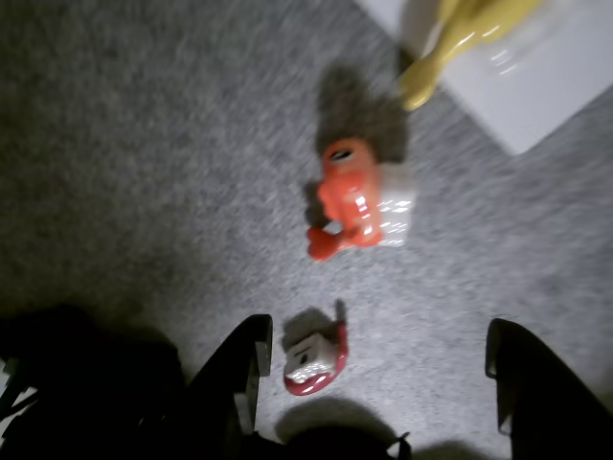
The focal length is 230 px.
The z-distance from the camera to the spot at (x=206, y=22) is 12.8 cm.
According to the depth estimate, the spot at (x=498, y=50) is 12.4 cm from the camera.
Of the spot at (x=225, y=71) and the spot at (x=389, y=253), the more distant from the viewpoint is the spot at (x=389, y=253).
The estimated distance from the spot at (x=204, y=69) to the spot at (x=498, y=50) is 16.3 cm.
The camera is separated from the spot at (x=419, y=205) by 16.7 cm.
